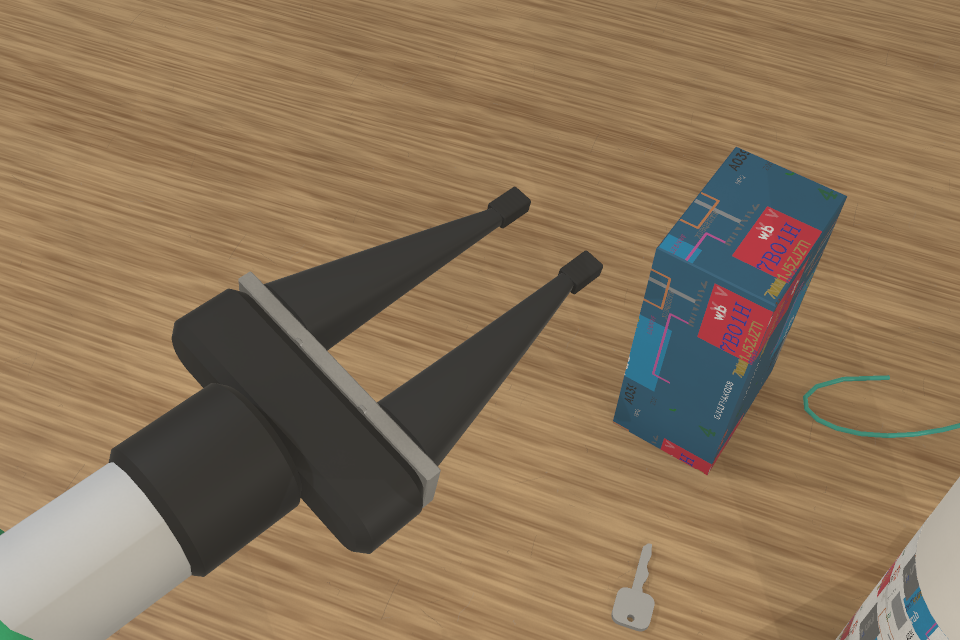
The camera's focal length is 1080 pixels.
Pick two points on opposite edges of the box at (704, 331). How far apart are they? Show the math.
Real size ≈ 17.6 cm
Opposite edges: (655, 446), (776, 165)
Size in pixels = √((776 − 655)² + (446 − 165)²) = 306 px
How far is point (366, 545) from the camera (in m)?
0.346
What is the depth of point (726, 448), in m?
0.636
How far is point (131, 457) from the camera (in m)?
0.330
